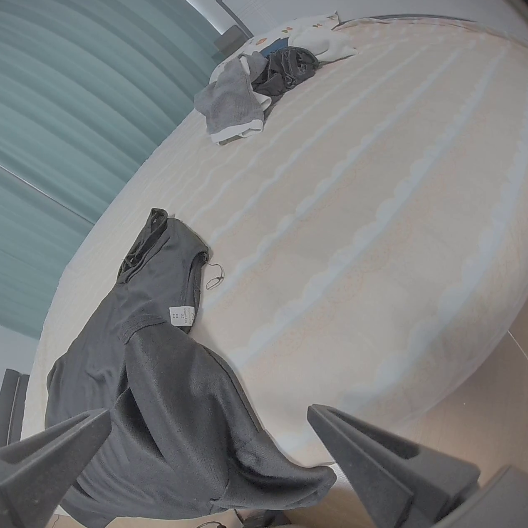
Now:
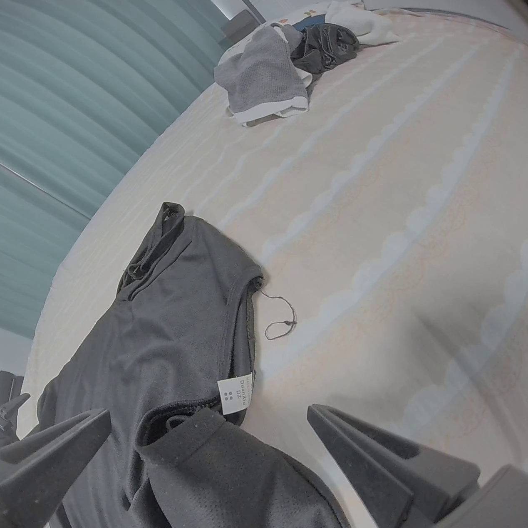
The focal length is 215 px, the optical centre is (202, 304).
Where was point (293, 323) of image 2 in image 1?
[222, 278]
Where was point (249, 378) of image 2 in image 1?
[190, 309]
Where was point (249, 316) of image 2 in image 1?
[196, 277]
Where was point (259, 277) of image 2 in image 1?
[203, 252]
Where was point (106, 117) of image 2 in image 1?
[108, 128]
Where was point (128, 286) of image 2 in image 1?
[125, 272]
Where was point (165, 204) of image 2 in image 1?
[153, 210]
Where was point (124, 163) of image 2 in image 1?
[124, 171]
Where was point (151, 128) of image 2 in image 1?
[148, 138]
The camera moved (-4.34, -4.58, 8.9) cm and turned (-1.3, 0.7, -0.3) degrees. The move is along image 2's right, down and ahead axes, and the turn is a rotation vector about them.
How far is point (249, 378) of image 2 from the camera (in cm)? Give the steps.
In image 1: (190, 309)
Lens distortion: small
With the camera's turn undone = (190, 309) rotated by (1.3, -0.7, 0.3) degrees = (187, 304)
Parallax in y = 304 - 378 = -74 px
Pixels from centre = 304 - 304 = 0 px
Depth = (focal length · move down - pixels from centre · move ahead) / parallax = (215 · (-4.58) - 0 · 8.9) / (-74) = (-984.7 - 0) / (-74) = -984.7 / (-74) = 13.3 cm
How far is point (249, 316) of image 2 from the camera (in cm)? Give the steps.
In image 1: (196, 277)
Lens distortion: small
With the camera's turn undone = (196, 277) rotated by (1.3, -0.7, 0.3) degrees = (194, 272)
Parallax in x = 194 - 249 = -55 px
Pixels from centre = 194 - 202 = -8 px
Depth = (focal length · move right - pixels from centre · move ahead) / parallax = (215 · (-4.34) - (-8) · 8.9) / (-55) = (-933.1 - (-71.2)) / (-55) = -861.9 / (-55) = 15.7 cm
